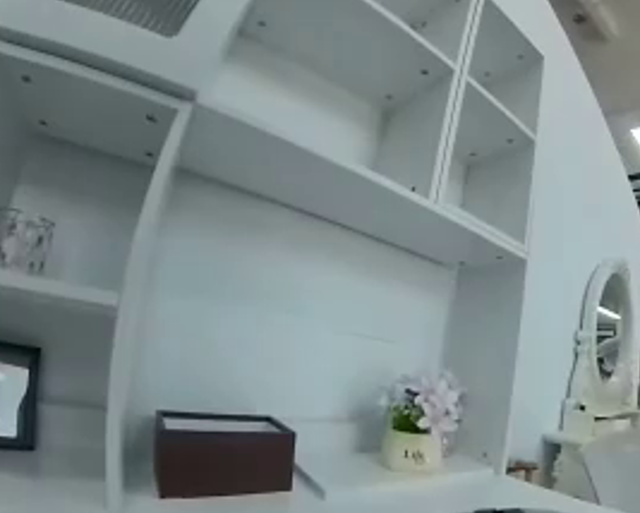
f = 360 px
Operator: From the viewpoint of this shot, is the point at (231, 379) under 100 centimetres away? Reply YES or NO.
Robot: YES.
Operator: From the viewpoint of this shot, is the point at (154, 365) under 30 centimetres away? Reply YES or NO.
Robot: NO.
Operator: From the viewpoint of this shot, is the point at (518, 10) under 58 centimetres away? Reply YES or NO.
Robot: NO.
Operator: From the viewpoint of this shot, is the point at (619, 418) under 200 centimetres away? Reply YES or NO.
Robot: YES.
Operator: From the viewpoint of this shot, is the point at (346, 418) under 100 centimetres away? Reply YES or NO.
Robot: YES.
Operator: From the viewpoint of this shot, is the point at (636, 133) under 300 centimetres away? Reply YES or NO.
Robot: NO.
